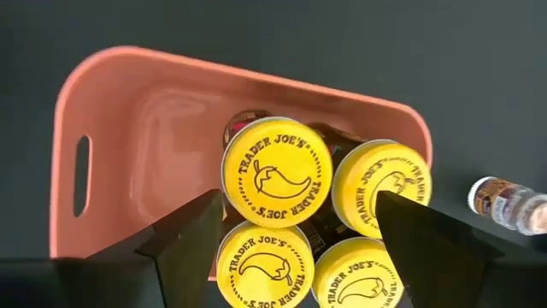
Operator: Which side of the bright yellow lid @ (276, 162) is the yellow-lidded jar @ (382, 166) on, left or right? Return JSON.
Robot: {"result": "right"}
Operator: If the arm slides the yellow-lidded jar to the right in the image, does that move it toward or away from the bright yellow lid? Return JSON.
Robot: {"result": "away from"}
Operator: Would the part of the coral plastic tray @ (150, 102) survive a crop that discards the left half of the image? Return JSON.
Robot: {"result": "no"}
